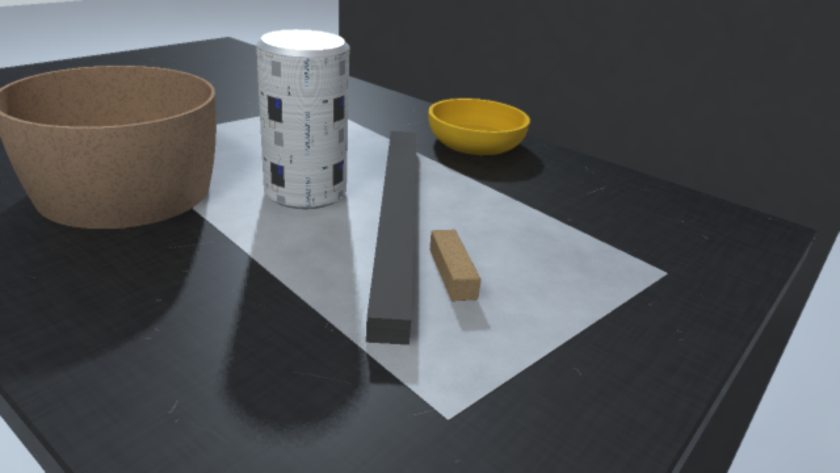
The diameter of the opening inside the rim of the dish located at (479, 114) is 9.5 cm.
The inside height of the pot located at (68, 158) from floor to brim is 7.5 cm.
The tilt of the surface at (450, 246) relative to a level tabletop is 0°.
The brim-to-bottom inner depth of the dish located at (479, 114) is 2.5 cm.
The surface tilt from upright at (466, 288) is 0°.
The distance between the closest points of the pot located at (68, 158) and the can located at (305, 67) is 3.3 cm.
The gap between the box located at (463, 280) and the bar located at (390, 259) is 1.2 cm.
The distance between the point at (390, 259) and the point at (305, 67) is 14.6 cm.
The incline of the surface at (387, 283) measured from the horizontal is 0°.
